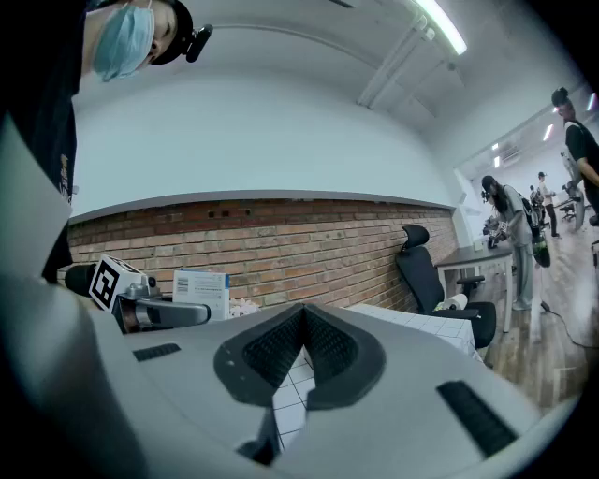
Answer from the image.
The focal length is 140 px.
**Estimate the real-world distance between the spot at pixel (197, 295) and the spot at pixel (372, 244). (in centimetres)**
102.5 centimetres

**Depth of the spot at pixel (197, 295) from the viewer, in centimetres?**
16.5 centimetres

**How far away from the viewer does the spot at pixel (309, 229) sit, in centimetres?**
83.1 centimetres

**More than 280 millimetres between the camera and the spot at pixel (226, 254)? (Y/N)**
Y

